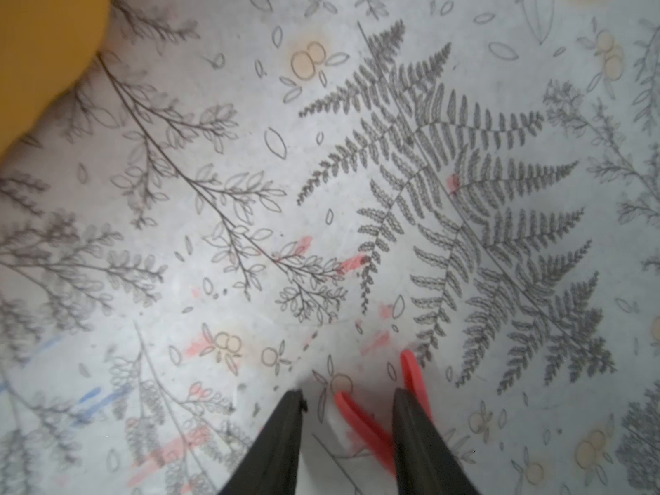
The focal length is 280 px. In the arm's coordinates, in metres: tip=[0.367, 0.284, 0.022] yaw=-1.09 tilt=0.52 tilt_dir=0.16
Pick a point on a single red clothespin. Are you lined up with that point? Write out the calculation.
Single red clothespin: pixel (362, 424)
Where the gripper would land: (347, 400)
Gap right in the picture: about 0.006 m
Gap up in the picture: about -0.009 m
Picture right, in the arm's axes = (cos(yaw), sin(yaw)) = (cos(-1.09), sin(-1.09)) = (0.462, -0.887)
Picture up, in the arm's axes = (-sin(yaw), cos(yaw)) = (0.887, 0.462)
Move = gap right * picture right + gap up * picture up = 0.006 * (0.462, -0.887) + (-0.009) * (0.887, 0.462) = (-0.005, -0.009) m
Target = tip + move = (0.367, 0.284) + (-0.005, -0.009) = (0.362, 0.275) m
Length of the move = sqrt((-0.005)^2 + (-0.009)^2) = 0.010 m
Lined up (within 0.02 m)? 0.010 < 0.02, so yes
